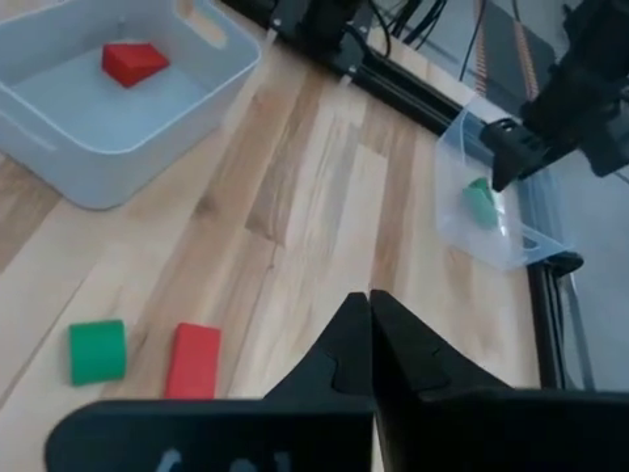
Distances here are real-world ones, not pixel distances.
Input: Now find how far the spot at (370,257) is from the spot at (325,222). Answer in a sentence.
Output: Going straight from the spot at (325,222) to the spot at (370,257) covers 2.2 inches.
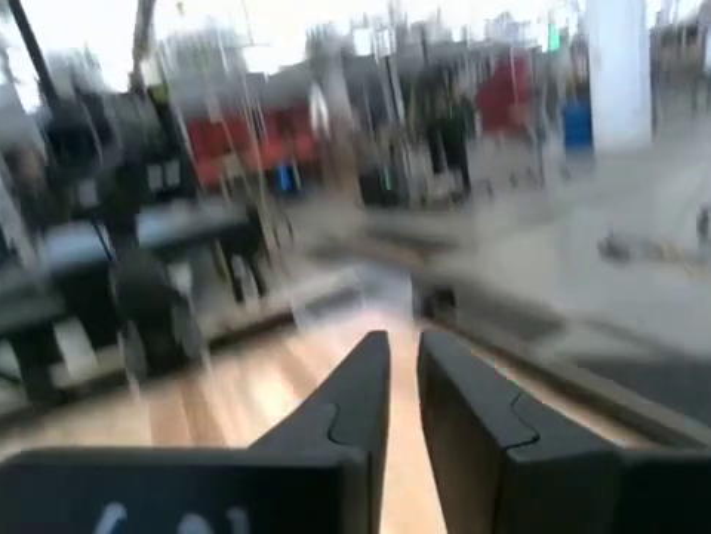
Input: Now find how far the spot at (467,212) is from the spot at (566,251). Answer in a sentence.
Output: Going straight from the spot at (566,251) to the spot at (467,212) covers 61.3 inches.
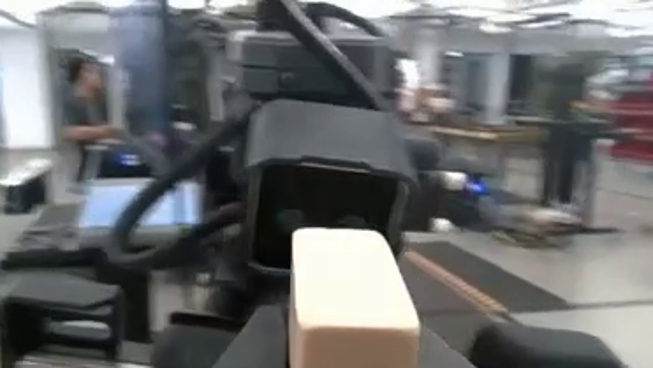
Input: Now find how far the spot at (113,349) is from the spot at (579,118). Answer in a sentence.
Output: Going straight from the spot at (579,118) to the spot at (113,349) covers 206.0 inches.
